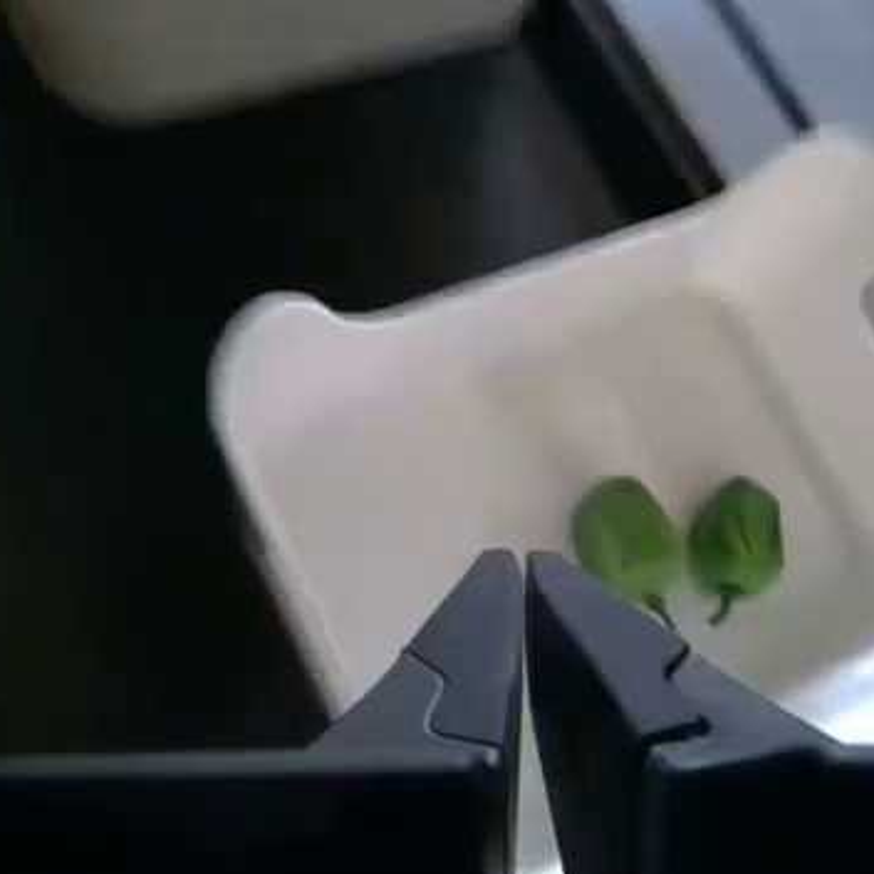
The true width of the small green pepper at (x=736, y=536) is 3.2 cm.
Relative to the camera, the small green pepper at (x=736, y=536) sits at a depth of 23.0 cm.
